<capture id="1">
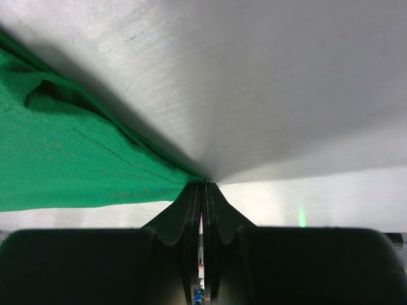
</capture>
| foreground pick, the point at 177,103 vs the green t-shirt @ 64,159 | the point at 177,103 |
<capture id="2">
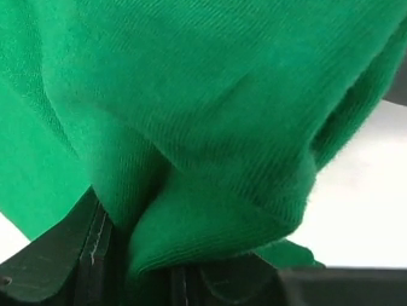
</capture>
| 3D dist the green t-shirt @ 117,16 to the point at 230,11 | 0.02 m |
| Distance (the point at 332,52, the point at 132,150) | 0.04 m |
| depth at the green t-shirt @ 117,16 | 0.08 m |
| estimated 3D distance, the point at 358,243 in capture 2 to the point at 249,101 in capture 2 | 0.25 m |
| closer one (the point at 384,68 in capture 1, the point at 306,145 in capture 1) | the point at 384,68 in capture 1 |
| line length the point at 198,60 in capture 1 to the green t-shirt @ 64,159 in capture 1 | 0.09 m |
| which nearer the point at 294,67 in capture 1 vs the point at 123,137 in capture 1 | the point at 294,67 in capture 1 |
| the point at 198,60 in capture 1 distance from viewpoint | 0.07 m |
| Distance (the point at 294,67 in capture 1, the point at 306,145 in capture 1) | 0.04 m |
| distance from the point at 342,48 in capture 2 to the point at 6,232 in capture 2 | 0.31 m |
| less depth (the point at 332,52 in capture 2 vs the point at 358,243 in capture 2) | the point at 332,52 in capture 2 |
